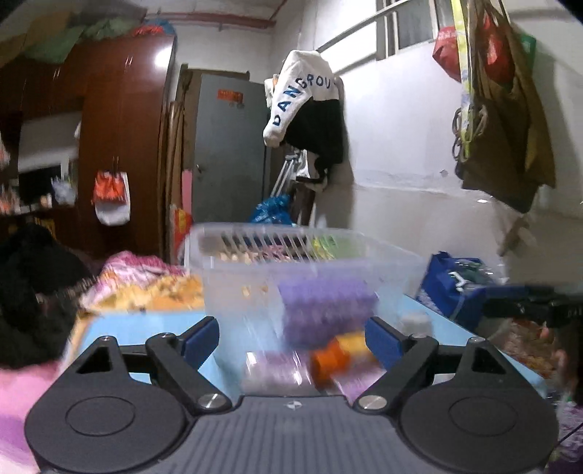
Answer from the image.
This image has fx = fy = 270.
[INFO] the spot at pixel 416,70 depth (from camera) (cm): 88
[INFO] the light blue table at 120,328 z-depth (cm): 31
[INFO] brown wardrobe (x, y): 120,127
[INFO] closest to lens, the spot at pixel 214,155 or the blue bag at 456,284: blue bag at 456,284
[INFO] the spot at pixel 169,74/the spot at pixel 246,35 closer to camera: spot at pixel 169,74
